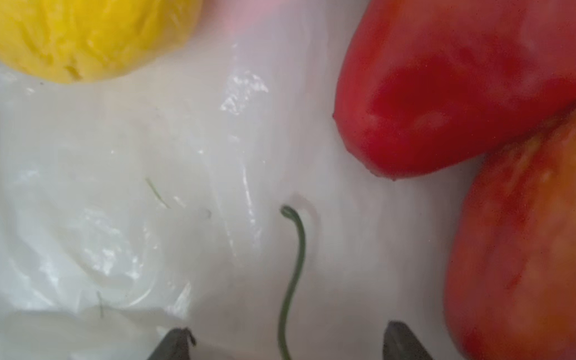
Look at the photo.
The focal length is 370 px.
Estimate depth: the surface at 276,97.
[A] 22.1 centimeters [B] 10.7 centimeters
[B]
